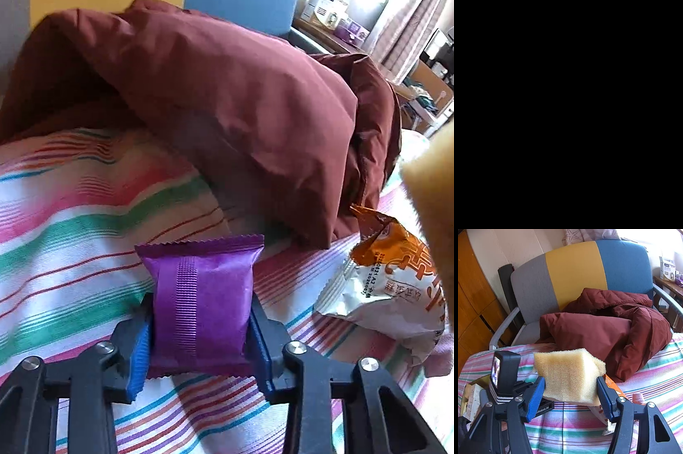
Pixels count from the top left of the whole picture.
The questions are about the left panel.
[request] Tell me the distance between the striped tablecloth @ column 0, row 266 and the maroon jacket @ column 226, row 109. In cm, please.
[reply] 14.9
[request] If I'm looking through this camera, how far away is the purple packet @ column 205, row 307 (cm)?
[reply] 9.3
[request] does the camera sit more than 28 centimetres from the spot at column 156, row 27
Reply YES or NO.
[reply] NO.
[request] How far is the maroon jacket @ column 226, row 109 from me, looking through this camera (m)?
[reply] 0.121
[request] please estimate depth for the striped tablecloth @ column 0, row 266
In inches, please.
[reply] 3.7
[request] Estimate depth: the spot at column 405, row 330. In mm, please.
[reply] 121
